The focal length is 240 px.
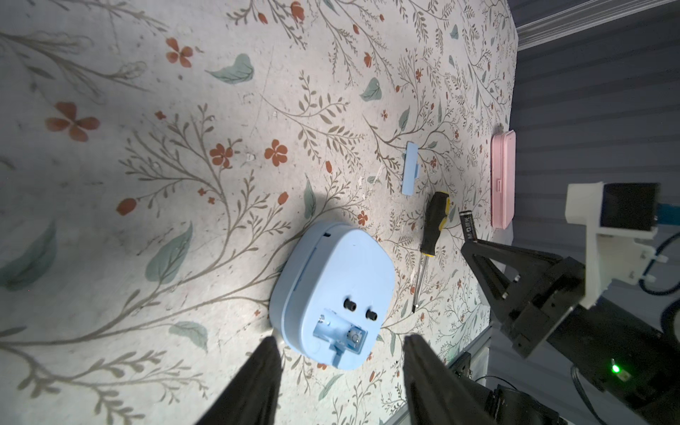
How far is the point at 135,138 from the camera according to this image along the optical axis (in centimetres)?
10.9

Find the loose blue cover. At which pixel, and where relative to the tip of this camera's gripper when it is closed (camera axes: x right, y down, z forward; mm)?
(411, 168), offset (84, -98, 184)

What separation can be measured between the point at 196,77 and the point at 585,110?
779mm

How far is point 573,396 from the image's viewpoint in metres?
0.53

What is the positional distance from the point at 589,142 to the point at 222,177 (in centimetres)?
75.8

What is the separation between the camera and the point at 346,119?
0.20 m

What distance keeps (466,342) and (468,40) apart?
0.52 metres

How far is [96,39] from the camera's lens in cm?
9.8

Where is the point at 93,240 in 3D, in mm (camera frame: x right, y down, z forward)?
(-105, 11, 102)

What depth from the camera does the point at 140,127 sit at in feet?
0.36

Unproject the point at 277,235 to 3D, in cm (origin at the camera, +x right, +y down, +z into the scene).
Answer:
(-4.3, 1.5, 16.4)

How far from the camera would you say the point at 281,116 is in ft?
0.52

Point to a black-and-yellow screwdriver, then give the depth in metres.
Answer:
(434,224), 0.301 metres

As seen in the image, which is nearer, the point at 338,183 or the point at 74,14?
the point at 74,14

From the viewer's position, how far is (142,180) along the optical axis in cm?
11.2

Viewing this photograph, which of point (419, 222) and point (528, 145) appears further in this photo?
point (528, 145)

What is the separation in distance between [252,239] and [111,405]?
0.308 feet

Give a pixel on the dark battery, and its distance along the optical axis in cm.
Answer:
[466,226], 27.2 cm

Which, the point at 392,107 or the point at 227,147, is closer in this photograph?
the point at 227,147

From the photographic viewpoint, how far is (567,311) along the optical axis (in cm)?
17.5
